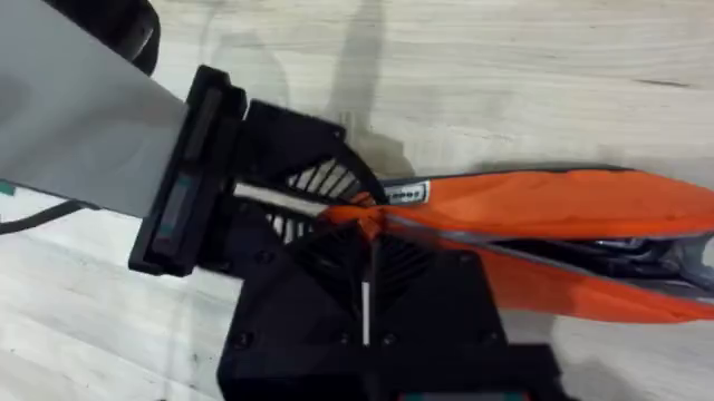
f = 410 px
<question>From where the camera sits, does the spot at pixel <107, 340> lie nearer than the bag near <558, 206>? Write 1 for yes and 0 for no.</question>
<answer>0</answer>
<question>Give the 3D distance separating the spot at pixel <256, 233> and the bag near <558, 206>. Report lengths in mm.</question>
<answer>156 millimeters</answer>
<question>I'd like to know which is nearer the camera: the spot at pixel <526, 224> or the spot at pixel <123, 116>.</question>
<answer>the spot at pixel <123, 116></answer>
